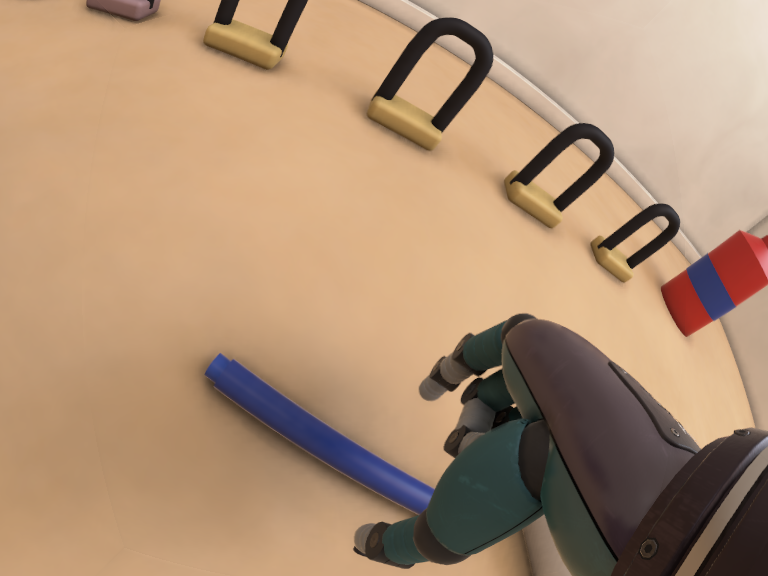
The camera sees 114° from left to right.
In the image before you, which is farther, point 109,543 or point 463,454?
point 109,543

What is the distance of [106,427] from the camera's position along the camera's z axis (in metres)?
0.155

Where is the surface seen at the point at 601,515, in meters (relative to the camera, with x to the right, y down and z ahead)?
(0.042, 0.044, 0.057)

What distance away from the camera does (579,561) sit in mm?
57

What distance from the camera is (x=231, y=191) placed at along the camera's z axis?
0.917 ft

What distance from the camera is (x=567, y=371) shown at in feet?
0.307

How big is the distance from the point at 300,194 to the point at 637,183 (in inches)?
50.57

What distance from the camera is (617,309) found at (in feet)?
1.805

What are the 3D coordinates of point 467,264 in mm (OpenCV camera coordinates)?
(85, -24, 385)

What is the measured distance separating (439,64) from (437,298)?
2.204 ft

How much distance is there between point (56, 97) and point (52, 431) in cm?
29.0

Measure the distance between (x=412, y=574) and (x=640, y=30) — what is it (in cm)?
129.6

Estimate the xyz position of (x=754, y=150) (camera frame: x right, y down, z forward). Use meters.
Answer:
(1.425, -0.529, 0.917)

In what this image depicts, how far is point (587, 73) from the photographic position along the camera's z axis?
0.905 metres

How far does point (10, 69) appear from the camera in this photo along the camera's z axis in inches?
8.11

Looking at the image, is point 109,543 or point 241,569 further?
point 241,569

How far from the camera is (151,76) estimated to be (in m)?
0.299

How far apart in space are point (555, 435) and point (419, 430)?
0.186 meters

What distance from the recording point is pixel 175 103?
29.7 centimetres

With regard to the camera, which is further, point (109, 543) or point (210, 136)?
point (210, 136)

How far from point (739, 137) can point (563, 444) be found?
162.4cm

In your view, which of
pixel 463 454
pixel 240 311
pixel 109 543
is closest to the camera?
pixel 463 454

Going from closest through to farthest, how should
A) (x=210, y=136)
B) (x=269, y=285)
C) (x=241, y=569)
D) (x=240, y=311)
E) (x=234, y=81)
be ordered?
(x=241, y=569) < (x=240, y=311) < (x=269, y=285) < (x=210, y=136) < (x=234, y=81)
